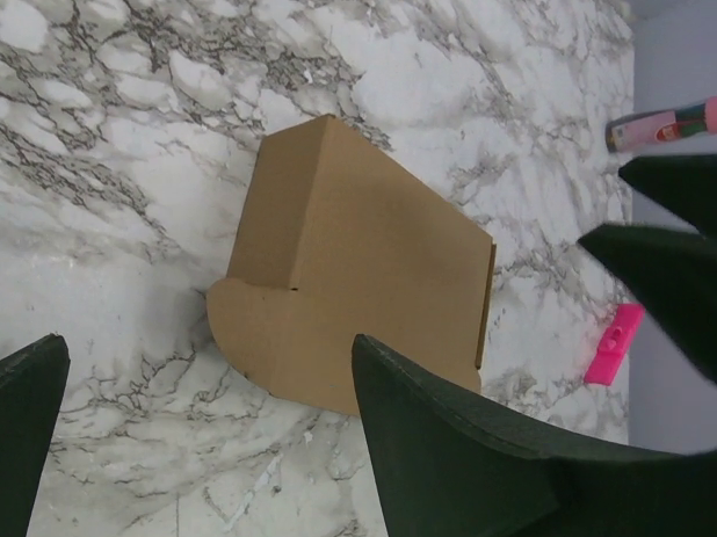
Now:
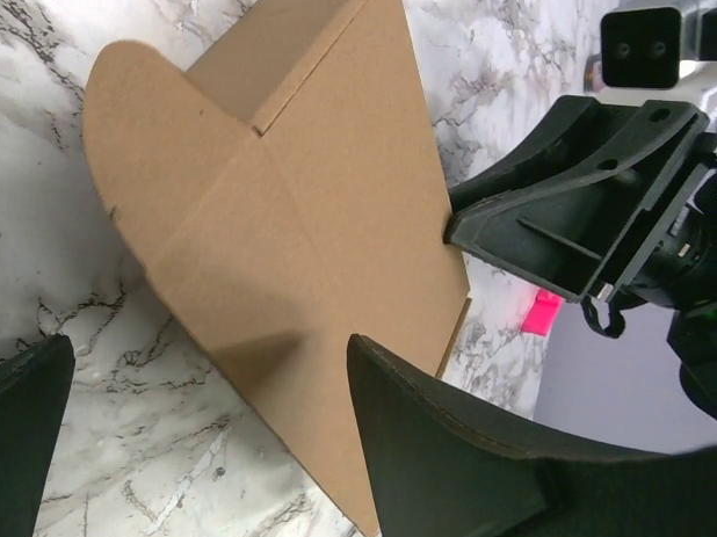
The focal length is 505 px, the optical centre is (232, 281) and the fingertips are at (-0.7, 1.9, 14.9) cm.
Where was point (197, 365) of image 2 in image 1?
[251, 403]
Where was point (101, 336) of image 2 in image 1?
[181, 380]
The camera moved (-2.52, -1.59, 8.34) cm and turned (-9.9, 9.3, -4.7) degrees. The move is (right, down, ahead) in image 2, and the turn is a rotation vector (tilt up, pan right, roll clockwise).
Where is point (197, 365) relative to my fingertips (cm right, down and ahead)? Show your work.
Same point in image 1: (251, 403)
Lens distortion: small
Corrected for the turn = (251, 403) rotated by (9.9, -9.3, 4.7) degrees = (163, 312)
Parallax in y = 312 − 365 = -53 px
Pixels from centre = 312 − 281 = 31 px
Depth = (focal length × move down − pixels from centre × move ahead) / parallax = (505 × (-1.59) − 31 × 8.34) / (-53) = (-802.95 − 258.54) / (-53) = -1061.49 / (-53) = 20.0 cm
Right of the camera = (x − centre x) × depth / focal length = (197 − 232) × 20.0 / 505 = -1.4 cm
Down from the camera = (y − centre y) × depth / focal length = (365 − 281) × 20.0 / 505 = 3.3 cm
From the fingertips = (right, down, depth) − fingertips = (-1.4, 3.3, 20.0) − (-0.7, 1.9, 14.9) = (-0.7, 1.4, 5.1) cm
Between the fingers? no
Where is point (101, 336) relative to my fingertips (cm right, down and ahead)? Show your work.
Same point in image 1: (181, 380)
Lens distortion: small
Corrected for the turn = (181, 380) rotated by (9.9, -9.3, 4.7) degrees = (93, 285)
Parallax in y = 285 − 336 = -51 px
Pixels from centre = 285 − 281 = 4 px
Depth = (focal length × move down − pixels from centre × move ahead) / parallax = (505 × (-1.59) − 4 × 8.34) / (-51) = (-802.95 − 33.36) / (-51) = -836.31 / (-51) = 16.4 cm
Right of the camera = (x − centre x) × depth / focal length = (101 − 232) × 16.4 / 505 = -4.3 cm
Down from the camera = (y − centre y) × depth / focal length = (336 − 281) × 16.4 / 505 = 1.8 cm
From the fingertips = (right, down, depth) − fingertips = (-4.3, 1.8, 16.4) − (-0.7, 1.9, 14.9) = (-3.6, -0.1, 1.5) cm
Between the fingers? maybe
